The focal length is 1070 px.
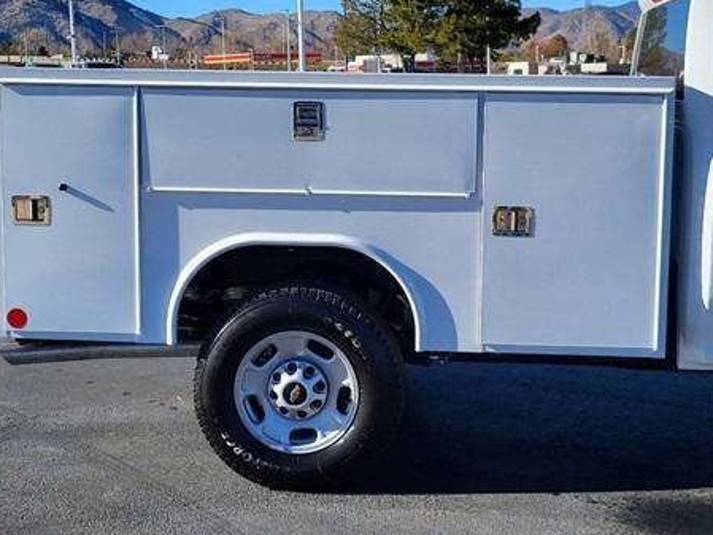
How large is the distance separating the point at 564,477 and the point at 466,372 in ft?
6.11

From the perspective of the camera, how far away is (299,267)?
16.1 feet

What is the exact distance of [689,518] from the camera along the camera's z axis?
15.0 ft

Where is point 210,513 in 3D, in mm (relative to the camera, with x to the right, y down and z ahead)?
(-615, 1036, 4588)

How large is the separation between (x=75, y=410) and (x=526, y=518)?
2.76m

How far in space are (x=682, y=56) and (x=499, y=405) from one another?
2.33 meters

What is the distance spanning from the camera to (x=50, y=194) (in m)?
4.65

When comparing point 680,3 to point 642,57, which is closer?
point 680,3

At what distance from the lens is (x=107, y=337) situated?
4.78 m

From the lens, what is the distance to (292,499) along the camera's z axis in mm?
4741

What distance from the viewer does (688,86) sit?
14.6 feet

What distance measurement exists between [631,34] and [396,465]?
3646mm

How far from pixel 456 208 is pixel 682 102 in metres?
1.10

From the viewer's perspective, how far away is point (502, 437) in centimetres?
560

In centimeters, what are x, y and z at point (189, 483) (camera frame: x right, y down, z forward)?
(-76, 98, 494)

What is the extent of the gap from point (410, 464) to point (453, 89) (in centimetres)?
187

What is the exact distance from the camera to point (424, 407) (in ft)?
20.1

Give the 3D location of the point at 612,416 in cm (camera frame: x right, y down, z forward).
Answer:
(142, 83, 596)

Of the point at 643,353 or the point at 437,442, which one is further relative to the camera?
the point at 437,442

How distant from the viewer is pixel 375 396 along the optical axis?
4.62 metres

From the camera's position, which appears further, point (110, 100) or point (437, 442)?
point (437, 442)
